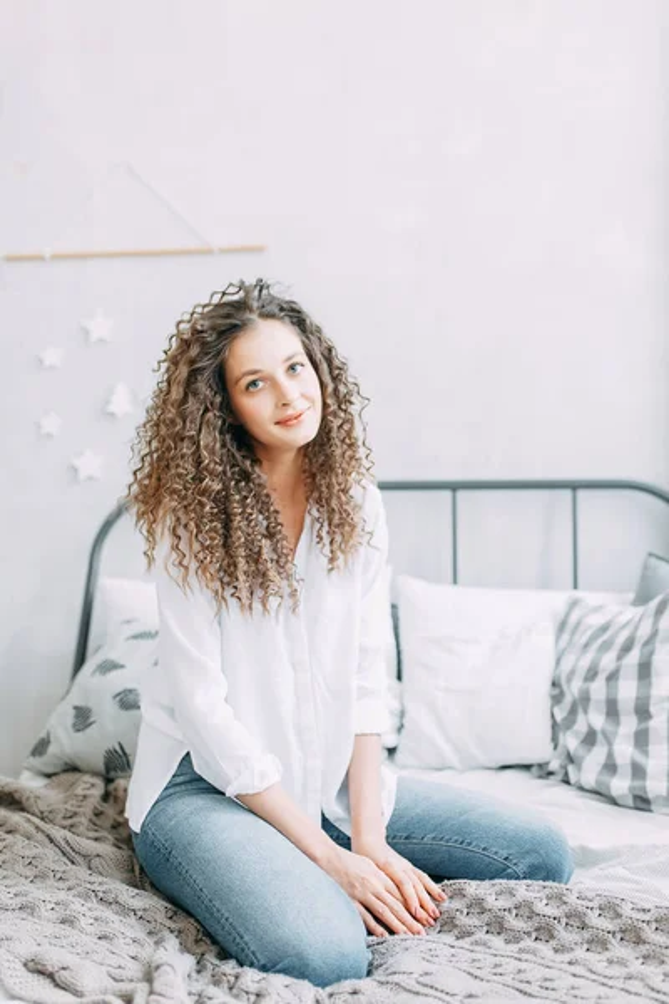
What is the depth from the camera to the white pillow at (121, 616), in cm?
239.6
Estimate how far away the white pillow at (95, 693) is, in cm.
216.0
